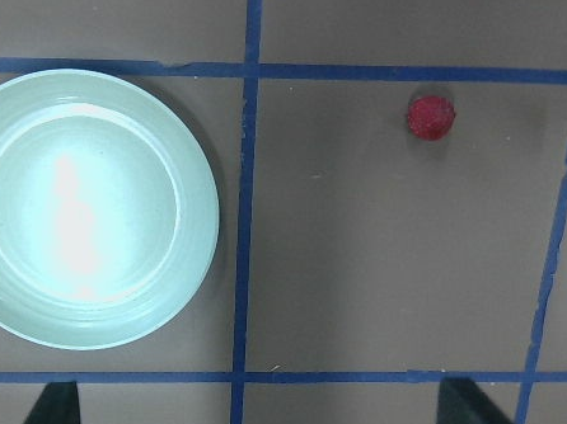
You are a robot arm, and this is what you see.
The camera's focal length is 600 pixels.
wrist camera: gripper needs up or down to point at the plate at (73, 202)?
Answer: Up.
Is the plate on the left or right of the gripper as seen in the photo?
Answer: Left.
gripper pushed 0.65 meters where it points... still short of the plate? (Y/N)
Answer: N.
